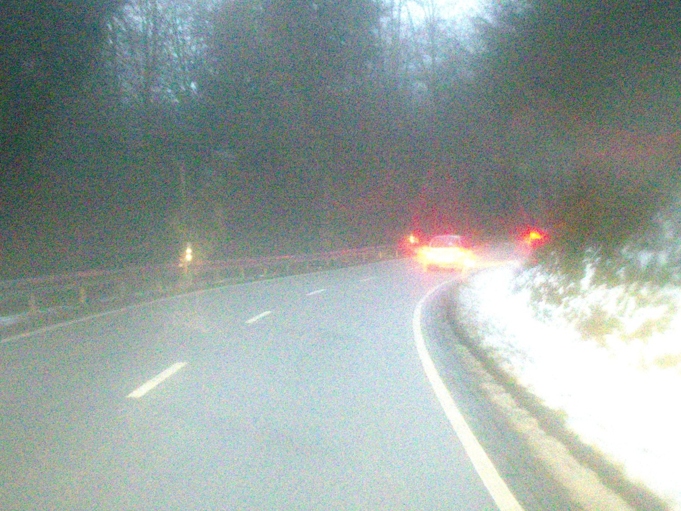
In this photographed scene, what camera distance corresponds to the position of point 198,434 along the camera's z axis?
11.9 metres

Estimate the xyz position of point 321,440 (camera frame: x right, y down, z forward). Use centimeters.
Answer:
(-14, 141, 1174)

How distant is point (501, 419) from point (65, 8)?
26604 millimetres

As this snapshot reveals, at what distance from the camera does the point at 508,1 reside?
53990mm

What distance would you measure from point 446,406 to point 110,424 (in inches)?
138

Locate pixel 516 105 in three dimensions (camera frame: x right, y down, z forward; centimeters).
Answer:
(685, -580, 5986)

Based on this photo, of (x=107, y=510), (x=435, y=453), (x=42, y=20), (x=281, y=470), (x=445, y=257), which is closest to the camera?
(x=107, y=510)

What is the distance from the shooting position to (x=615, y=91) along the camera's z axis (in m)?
41.9

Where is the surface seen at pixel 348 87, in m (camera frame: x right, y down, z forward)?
(0.36, -7.83, 72.05)

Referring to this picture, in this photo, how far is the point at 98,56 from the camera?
43713mm

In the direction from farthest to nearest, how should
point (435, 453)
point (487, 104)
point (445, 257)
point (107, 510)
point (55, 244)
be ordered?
point (445, 257) → point (487, 104) → point (55, 244) → point (435, 453) → point (107, 510)

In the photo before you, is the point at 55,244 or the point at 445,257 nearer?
the point at 55,244

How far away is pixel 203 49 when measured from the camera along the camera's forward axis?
55.6 metres

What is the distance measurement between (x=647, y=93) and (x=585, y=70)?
22.5ft

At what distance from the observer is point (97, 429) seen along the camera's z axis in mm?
11905

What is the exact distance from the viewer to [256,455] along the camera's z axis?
10.8 m

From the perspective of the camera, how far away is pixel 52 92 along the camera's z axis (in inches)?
1655

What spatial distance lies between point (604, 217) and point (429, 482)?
17.0 metres

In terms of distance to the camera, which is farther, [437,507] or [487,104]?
[487,104]

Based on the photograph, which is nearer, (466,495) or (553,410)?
(466,495)

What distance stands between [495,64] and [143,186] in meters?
14.0

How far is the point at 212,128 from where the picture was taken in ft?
190

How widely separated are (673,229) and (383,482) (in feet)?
32.4
